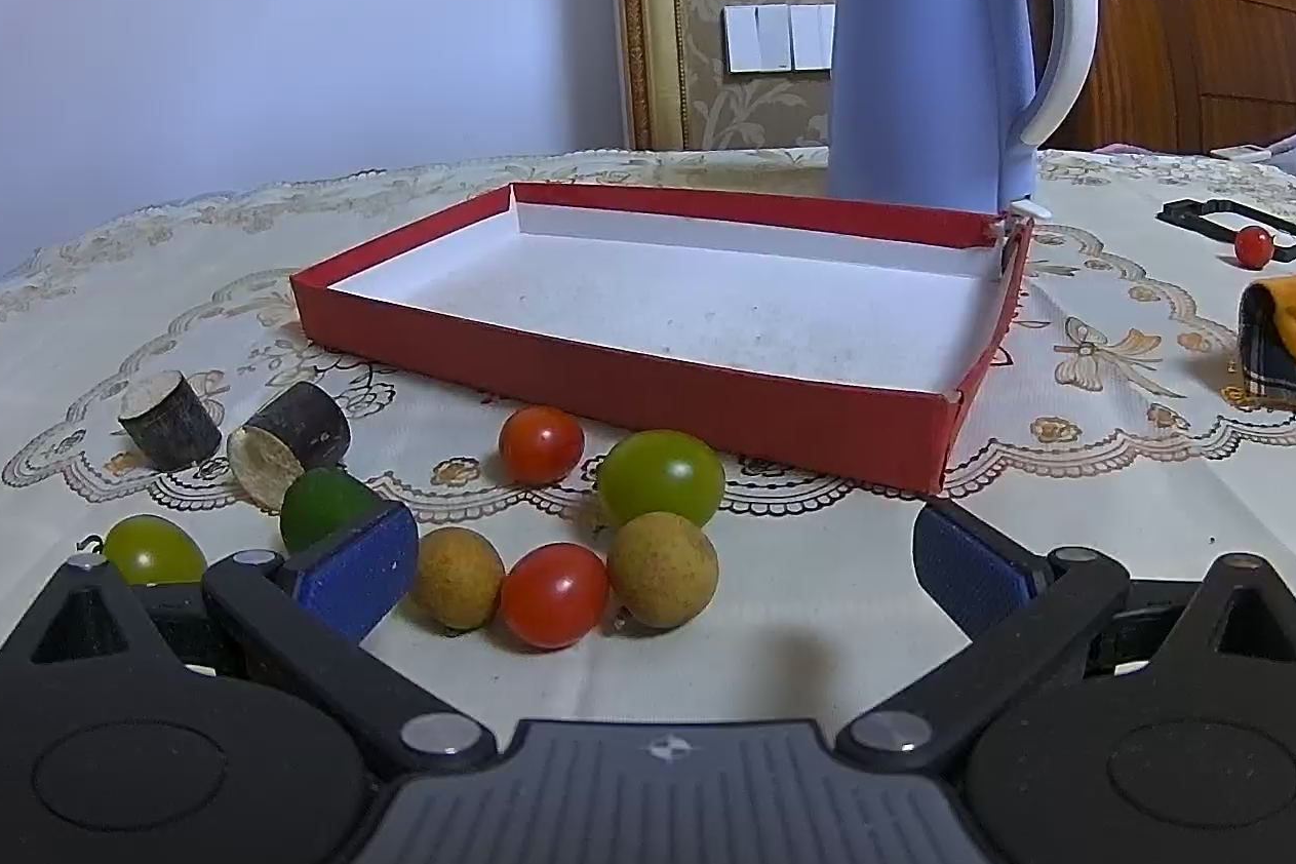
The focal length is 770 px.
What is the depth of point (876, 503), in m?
0.225
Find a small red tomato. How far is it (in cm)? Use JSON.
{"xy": [553, 596], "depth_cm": 17.4}
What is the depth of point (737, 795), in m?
0.048
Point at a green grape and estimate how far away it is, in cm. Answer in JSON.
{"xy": [656, 471], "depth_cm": 20.5}
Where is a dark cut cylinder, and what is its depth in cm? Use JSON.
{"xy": [165, 420], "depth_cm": 25.2}
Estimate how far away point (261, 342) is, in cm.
37.0
